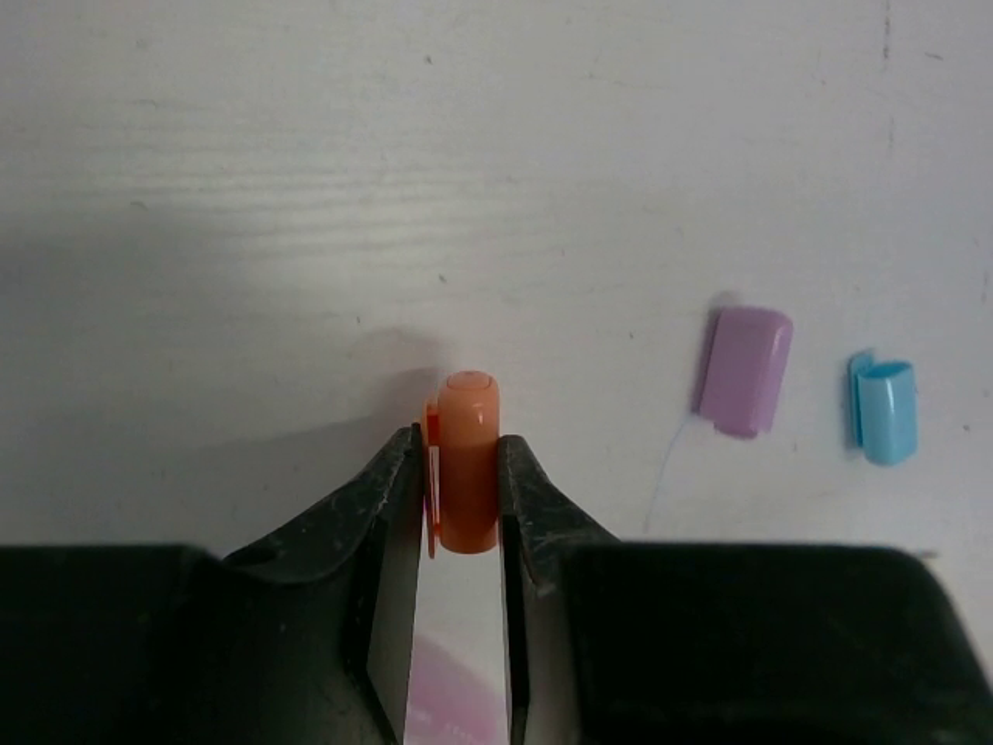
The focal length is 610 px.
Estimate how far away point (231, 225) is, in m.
0.14
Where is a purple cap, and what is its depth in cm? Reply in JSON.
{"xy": [743, 370], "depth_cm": 20.0}
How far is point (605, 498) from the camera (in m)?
0.20
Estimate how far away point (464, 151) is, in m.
0.16
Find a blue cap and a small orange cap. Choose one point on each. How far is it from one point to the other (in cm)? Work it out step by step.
Blue cap: at (886, 407), depth: about 23.9 cm
Small orange cap: at (467, 457), depth: about 13.9 cm
Gap in the image plane: about 16.3 cm
Depth gap = 23.9 - 13.9 = 10.0 cm
Total distance = sqrt(gap in the image plane^2 + depth gap^2) = sqrt(16.3^2 + 10.0^2) = 19.1 cm
